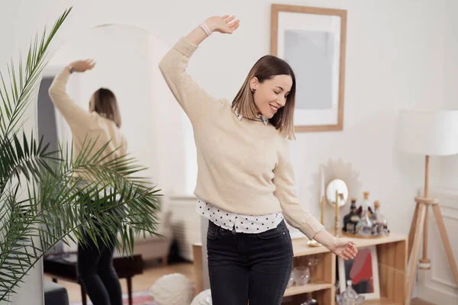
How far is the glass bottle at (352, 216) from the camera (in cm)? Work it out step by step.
Edges: (355, 199), (344, 232)
Physical size: about 19.8 cm
Size in the image = sqrt((355 - 344)^2 + (232 - 199)^2) = 35 px
Focal length: about 550 px
Depth = focal length * physical size / size in the image = 550 * 19.8 / 35 = 311.1 cm
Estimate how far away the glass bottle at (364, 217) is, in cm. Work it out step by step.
Edges: (368, 199), (363, 236)
Physical size: about 20.6 cm
Size in the image = sqrt((368 - 363)^2 + (236 - 199)^2) = 37 px
Depth = focal length * physical size / size in the image = 550 * 20.6 / 37 = 306.2 cm
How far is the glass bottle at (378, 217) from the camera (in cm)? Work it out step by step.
Edges: (378, 200), (378, 236)
Physical size: about 20.0 cm
Size in the image = 236 - 200 = 36 px
Depth = focal length * physical size / size in the image = 550 * 20.0 / 36 = 305.6 cm
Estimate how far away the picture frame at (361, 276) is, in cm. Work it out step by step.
Edges: (366, 246), (365, 299)
Physical size: about 31.5 cm
Size in the image = sqrt((366 - 365)^2 + (299 - 246)^2) = 53 px
Depth = focal length * physical size / size in the image = 550 * 31.5 / 53 = 326.9 cm
